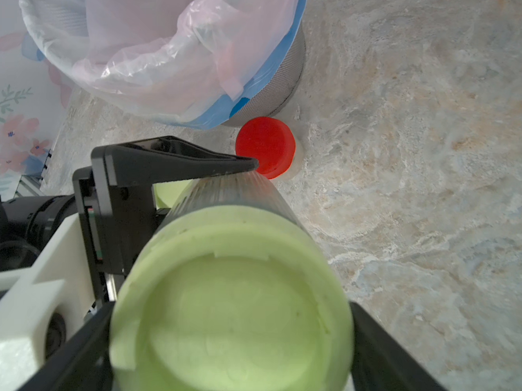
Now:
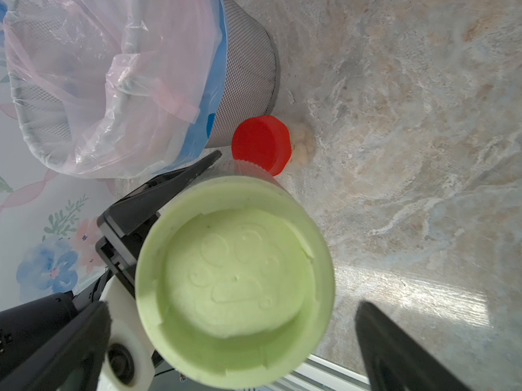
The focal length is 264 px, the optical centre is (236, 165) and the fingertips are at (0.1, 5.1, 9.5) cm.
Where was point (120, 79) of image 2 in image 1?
[203, 22]
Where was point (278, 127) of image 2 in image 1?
[290, 141]
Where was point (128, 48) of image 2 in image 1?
out of view
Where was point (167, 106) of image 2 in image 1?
[220, 71]
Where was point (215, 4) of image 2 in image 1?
out of view
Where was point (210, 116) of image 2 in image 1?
[243, 99]
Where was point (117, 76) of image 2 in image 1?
[201, 17]
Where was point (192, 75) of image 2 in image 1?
[254, 54]
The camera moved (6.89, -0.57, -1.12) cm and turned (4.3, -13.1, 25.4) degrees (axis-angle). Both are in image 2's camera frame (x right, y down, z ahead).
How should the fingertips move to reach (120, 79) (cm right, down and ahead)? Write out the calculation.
Same point in image 1: (203, 22)
Lens distortion: small
Corrected for the turn = (203, 22) rotated by (-4.3, 13.1, -25.4) degrees = (211, 63)
Disparity in x = 211 - 120 = 91 px
Pixels from centre = 211 - 236 = -25 px
Depth = (focal length * move right - pixels from centre * move ahead) / disparity = (264 * 6.89 - (-25) * (-1.12)) / 91 = (1818.96 - 28) / 91 = 1790.96 / 91 = 19.7 cm
Right of the camera ≈ -8.7 cm
Down from the camera ≈ -6.0 cm
From the fingertips = (right, down, depth) - fingertips = (-8.7, -6.0, 19.7) - (0.1, 5.1, 9.5) = (-8.8, -11.1, 10.2) cm
Would the fingertips close on that exact spot? no
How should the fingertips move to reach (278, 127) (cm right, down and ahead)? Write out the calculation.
Same point in image 1: (290, 141)
Lens distortion: small
Corrected for the turn = (290, 141) rotated by (-4.3, 13.1, -25.4) degrees = (342, 123)
Disparity in x = 342 - 278 = 64 px
Pixels from centre = 342 - 236 = 106 px
Depth = (focal length * move right - pixels from centre * move ahead) / disparity = (264 * 6.89 - 106 * (-1.12)) / 64 = (1818.96 - (-118.72)) / 64 = 1937.68 / 64 = 30.3 cm
Right of the camera ≈ 4.9 cm
Down from the camera ≈ -4.1 cm
From the fingertips = (right, down, depth) - fingertips = (4.9, -4.1, 30.3) - (0.1, 5.1, 9.5) = (4.8, -9.2, 20.8) cm
Would the fingertips close on that exact spot? no
